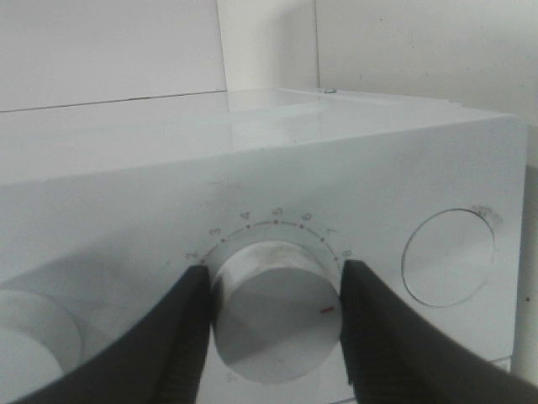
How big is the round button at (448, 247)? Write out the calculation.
True size ≈ 3.4 cm
Endpoints: (448, 209), (448, 306)
Apparent size = 306 − 209 = 97 px
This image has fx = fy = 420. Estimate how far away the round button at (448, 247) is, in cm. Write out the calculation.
Distance = focal length × true size ÷ apparent size = 420 × 3.4 ÷ 97 = 14.7 cm
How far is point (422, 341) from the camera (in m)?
0.078
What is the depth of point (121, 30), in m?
0.676
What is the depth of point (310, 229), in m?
0.126
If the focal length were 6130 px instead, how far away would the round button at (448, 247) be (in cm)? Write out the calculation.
Distance = focal length × true size ÷ apparent size = 6130 × 3.4 ÷ 97 = 214.9 cm
